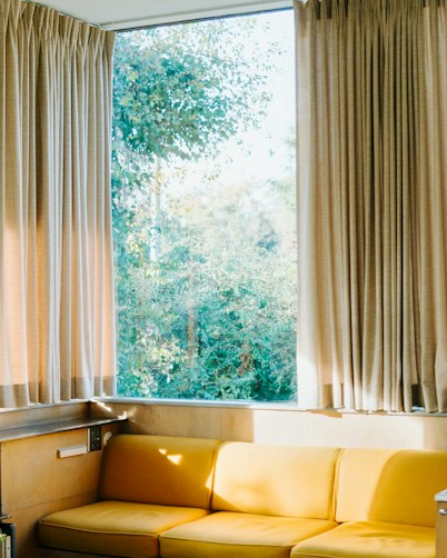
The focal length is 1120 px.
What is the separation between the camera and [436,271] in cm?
526

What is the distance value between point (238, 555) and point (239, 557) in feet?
0.04

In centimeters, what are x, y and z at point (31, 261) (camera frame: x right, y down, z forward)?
(-96, -8, 565)

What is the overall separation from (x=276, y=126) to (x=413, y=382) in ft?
5.00

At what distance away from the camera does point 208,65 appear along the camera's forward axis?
611 centimetres

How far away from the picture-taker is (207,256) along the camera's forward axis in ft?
19.8

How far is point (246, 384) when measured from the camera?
5924 mm

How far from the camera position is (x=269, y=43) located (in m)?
5.93

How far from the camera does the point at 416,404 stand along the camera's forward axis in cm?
539

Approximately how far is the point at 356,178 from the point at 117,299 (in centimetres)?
160

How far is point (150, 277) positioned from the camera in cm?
624

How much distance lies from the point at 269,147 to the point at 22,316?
60.5 inches

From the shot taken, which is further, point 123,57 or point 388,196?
point 123,57

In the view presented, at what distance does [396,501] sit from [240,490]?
0.82 m

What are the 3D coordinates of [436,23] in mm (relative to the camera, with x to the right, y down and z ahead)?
(981, -1165, 5368)

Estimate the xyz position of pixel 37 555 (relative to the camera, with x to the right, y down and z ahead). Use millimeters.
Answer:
(-907, 1340, 5323)

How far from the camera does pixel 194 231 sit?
6.09 metres

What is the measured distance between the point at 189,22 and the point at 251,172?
0.90 m

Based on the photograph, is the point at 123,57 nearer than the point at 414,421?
No

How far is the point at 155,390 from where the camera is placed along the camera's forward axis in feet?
20.3
